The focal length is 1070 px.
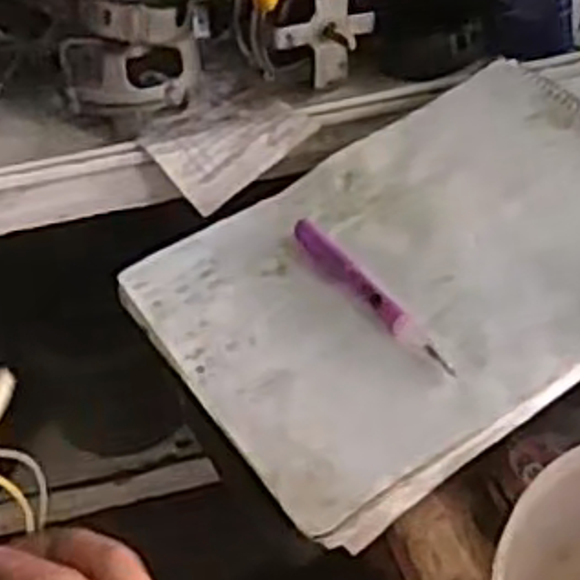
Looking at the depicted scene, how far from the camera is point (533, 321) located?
0.566m

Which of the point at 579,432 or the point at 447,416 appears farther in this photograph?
the point at 579,432

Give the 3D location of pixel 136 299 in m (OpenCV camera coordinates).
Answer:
(-0.090, 0.006, 0.641)

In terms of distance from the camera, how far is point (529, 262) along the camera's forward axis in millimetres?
602

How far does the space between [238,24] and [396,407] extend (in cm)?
32.4

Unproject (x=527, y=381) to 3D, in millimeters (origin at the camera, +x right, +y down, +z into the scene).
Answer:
(123, 47, 544)

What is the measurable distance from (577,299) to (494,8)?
25.5 cm

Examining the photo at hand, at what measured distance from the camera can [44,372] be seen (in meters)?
0.973

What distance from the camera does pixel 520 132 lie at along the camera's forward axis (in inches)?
26.43

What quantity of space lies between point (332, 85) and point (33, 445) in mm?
444

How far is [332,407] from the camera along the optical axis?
559mm

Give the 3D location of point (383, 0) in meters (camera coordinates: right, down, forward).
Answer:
(0.074, -0.228, 0.842)

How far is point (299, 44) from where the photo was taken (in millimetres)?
721

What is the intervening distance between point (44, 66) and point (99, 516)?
0.437 m

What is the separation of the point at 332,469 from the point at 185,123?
30.2 cm

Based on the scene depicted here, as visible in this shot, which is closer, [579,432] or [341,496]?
[341,496]

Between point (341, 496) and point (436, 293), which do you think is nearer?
point (341, 496)

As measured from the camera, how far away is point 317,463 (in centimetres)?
53.5

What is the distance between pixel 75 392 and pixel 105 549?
2.016ft

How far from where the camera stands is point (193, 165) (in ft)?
2.350

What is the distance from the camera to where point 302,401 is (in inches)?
22.24
